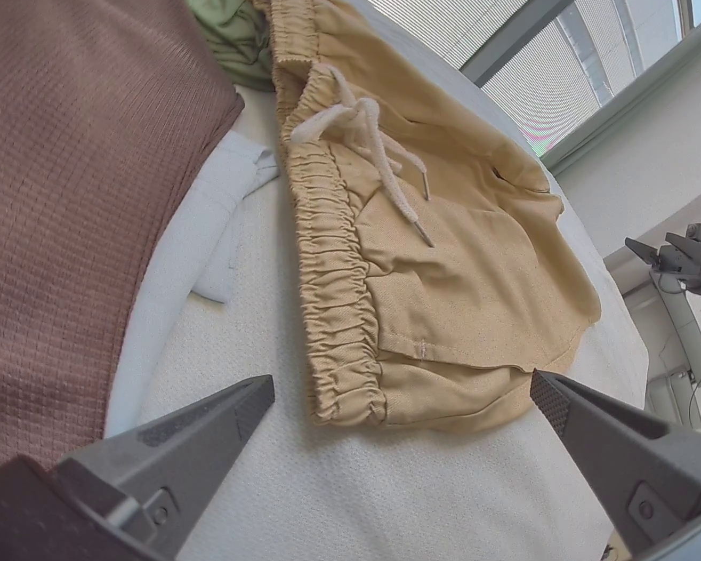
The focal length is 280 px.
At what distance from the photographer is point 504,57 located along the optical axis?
3.097 feet

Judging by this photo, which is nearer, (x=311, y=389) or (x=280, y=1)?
(x=311, y=389)

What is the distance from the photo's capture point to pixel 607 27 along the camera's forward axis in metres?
0.691

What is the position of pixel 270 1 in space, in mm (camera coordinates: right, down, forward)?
(-62, -178, 125)

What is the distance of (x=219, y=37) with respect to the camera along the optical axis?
0.436 feet

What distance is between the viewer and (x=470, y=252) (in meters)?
0.205

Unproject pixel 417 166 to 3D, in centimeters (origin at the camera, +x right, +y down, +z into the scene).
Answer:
(4.6, -8.2, 18.2)

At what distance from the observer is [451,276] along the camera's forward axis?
16.3 cm

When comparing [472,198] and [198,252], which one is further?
[472,198]

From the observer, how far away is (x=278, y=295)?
0.373 feet

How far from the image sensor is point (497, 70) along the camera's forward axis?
3.332ft

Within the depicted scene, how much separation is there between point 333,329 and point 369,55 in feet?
0.563

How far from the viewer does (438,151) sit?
0.219m

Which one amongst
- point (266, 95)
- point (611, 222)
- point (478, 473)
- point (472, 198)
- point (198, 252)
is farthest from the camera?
point (611, 222)

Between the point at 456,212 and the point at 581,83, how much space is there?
1.907 metres

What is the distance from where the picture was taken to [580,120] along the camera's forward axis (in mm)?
1298

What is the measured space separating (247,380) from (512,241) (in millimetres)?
265

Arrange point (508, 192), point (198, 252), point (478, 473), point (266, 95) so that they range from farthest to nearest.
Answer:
1. point (508, 192)
2. point (266, 95)
3. point (478, 473)
4. point (198, 252)

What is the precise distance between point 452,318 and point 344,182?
0.313 ft

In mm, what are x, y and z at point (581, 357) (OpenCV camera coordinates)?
(271, 103, 260)

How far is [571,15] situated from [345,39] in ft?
5.432

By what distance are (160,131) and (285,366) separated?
9.7 centimetres
